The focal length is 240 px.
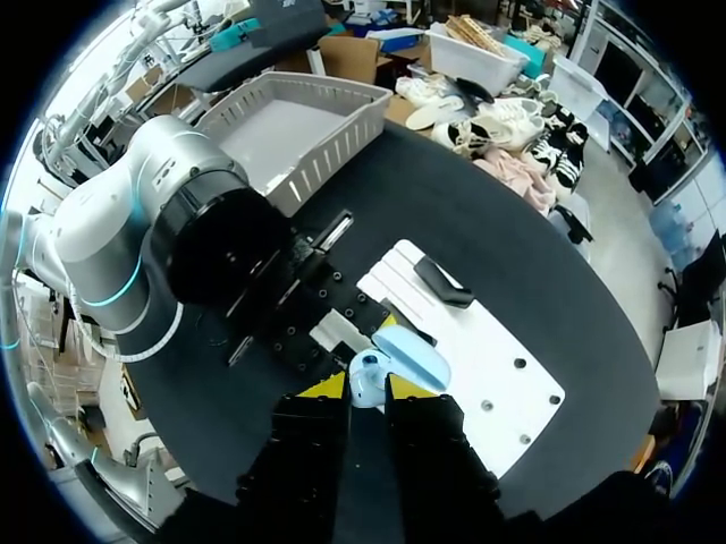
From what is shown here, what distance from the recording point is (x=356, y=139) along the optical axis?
300 millimetres

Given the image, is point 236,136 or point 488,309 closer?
point 488,309

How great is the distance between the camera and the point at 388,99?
0.873 ft

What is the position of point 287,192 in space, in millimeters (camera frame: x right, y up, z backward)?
(-96, 110, -259)

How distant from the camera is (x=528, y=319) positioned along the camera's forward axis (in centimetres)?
24.3

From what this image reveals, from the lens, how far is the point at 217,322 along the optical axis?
0.276 meters

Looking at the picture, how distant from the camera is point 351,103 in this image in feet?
1.056

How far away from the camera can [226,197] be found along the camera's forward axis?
82mm

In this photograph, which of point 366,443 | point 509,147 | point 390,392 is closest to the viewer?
point 390,392

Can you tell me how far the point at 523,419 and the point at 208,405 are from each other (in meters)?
0.407

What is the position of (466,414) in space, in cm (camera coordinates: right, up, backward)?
(10.7, -14.1, -21.6)

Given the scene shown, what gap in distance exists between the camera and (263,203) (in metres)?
0.105

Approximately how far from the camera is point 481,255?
26.9 centimetres

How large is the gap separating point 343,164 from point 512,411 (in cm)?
39.6

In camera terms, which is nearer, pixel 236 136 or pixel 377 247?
pixel 377 247

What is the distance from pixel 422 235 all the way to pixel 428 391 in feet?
0.729

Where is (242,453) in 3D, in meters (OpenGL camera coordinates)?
(-0.168, -0.226, -0.226)

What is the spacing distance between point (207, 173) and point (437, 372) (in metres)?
0.153

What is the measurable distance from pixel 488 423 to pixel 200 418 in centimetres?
38.0

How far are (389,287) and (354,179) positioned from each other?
16.6 centimetres

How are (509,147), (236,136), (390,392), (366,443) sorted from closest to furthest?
(390,392), (366,443), (236,136), (509,147)

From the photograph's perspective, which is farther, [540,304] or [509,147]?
[509,147]

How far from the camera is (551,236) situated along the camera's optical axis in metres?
0.267
